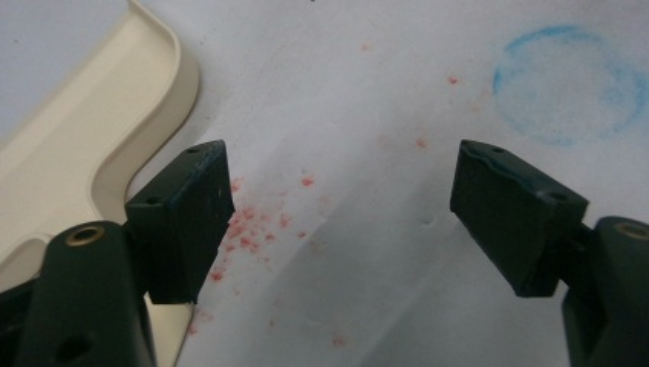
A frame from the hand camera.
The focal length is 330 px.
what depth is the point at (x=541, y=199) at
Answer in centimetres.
6.9 centimetres

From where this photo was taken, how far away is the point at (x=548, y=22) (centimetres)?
12.6 centimetres

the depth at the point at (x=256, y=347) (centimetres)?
11.6 centimetres

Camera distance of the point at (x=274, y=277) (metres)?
0.123 metres

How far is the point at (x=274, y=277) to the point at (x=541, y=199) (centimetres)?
8.9 centimetres

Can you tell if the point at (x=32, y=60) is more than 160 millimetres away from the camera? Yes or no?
Yes

